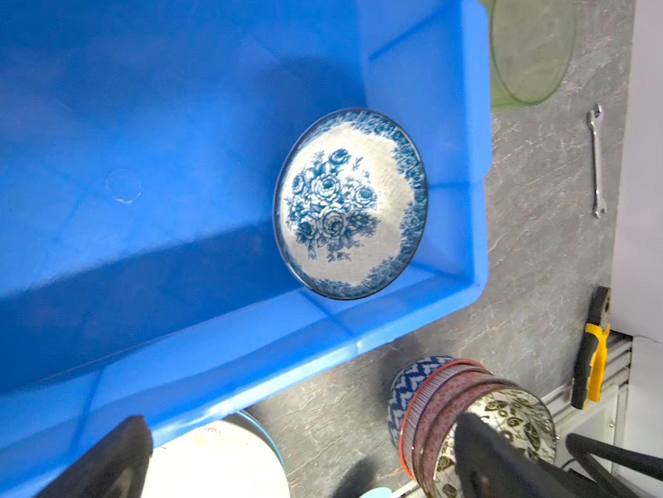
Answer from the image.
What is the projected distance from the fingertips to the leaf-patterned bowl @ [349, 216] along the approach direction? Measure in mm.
179 millimetres
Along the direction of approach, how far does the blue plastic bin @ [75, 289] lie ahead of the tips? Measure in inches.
4.5 inches
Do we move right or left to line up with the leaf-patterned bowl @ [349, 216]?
right
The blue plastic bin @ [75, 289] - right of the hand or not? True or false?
false
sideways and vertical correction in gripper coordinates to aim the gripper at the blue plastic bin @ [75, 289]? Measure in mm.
left: 144 millimetres; down: 21 millimetres
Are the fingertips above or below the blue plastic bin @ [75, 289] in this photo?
below
